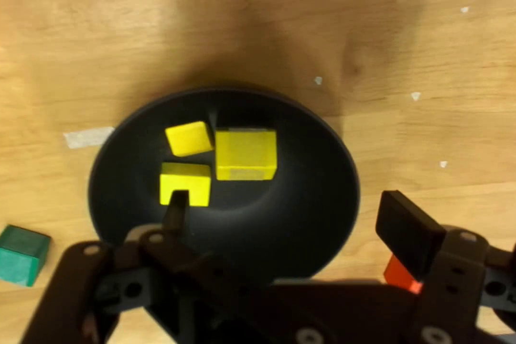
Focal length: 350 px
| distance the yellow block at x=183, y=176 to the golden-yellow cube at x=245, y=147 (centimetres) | 5.4 |
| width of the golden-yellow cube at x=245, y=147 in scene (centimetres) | 4.0 |
